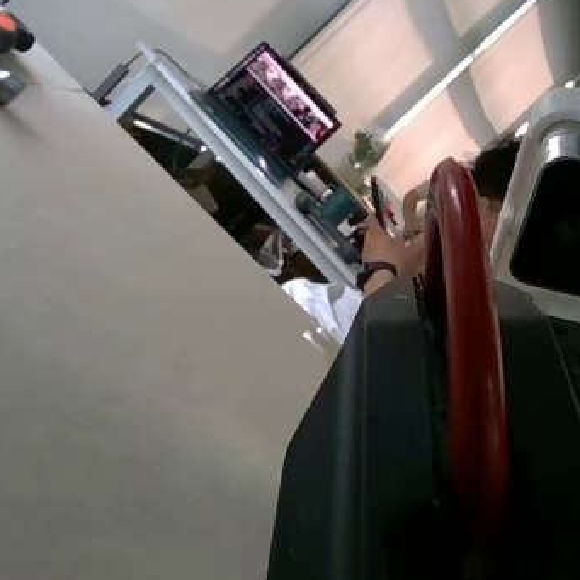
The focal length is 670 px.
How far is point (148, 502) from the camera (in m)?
0.254
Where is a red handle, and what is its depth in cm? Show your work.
Position in the image: (458, 291)
Edge pixels: (440, 164), (493, 540)
Apparent size = √((493 - 440)² + (540 - 164)²) = 380 px
Physical size ≈ 4.0 cm
Depth = focal length · physical size / apparent size = 670 · 4.0 / 380 = 7.1 cm
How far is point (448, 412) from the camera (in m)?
0.065
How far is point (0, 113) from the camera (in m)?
0.440
